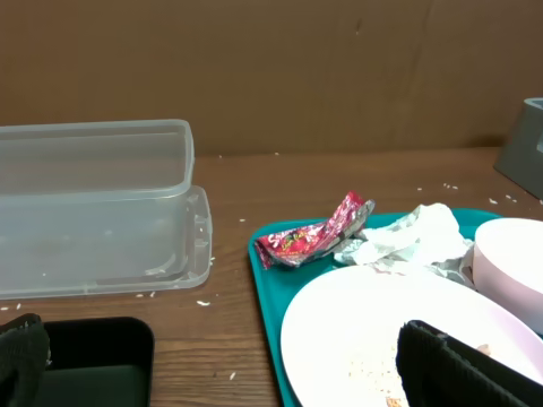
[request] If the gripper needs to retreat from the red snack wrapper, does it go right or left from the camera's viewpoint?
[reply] Left
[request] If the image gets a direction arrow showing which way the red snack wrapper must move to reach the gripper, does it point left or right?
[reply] Left
